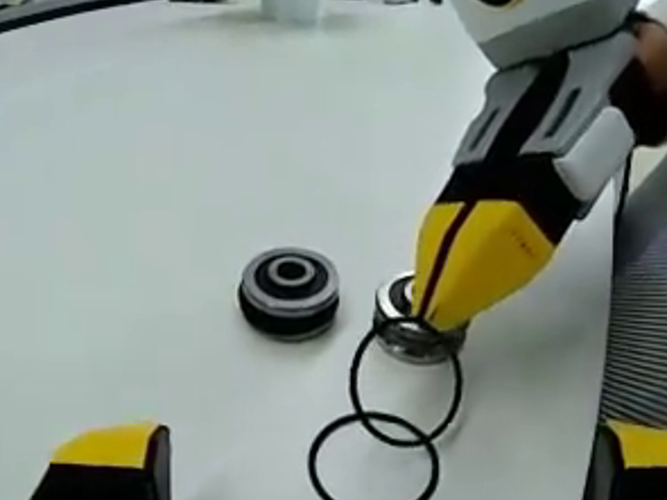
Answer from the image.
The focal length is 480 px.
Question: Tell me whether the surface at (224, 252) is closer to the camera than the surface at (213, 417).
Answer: No

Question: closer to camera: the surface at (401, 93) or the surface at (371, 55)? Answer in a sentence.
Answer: It's the surface at (401, 93).

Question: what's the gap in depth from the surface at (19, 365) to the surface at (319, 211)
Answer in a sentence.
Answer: I'd say 115 millimeters.

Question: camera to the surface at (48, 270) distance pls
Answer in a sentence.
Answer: That's 222 millimeters.

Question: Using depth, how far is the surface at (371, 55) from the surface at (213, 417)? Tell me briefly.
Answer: Roughly 600 millimeters.

